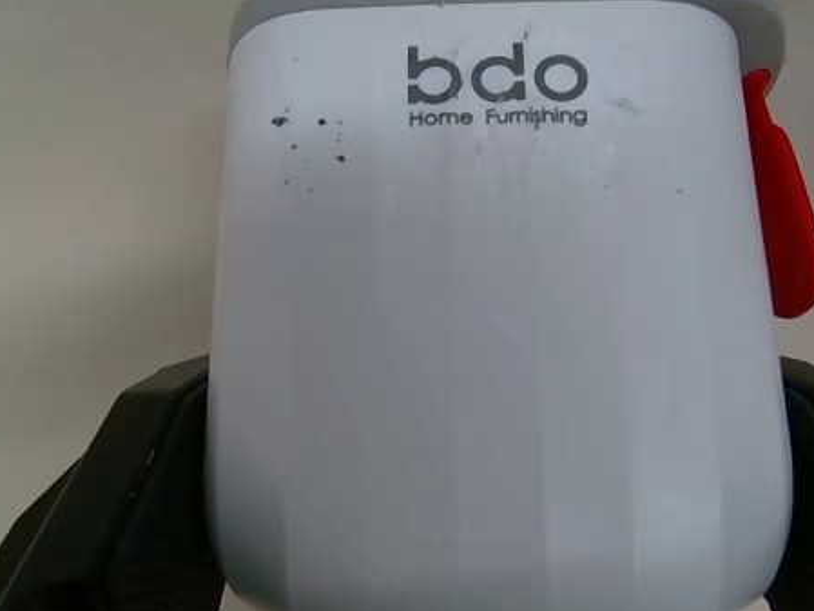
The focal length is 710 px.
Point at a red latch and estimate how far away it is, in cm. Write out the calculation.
Location: (796, 256)
Opposite edges: (769, 73), (803, 311)
Size in pixels = √((803 - 769)² + (311 - 73)²) = 240 px
True size ≈ 3.1 cm
Depth = focal length × true size / size in pixels = 710 × 3.1 / 240 = 9.2 cm
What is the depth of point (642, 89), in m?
0.076
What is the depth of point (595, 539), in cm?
6.3
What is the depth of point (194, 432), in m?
0.076
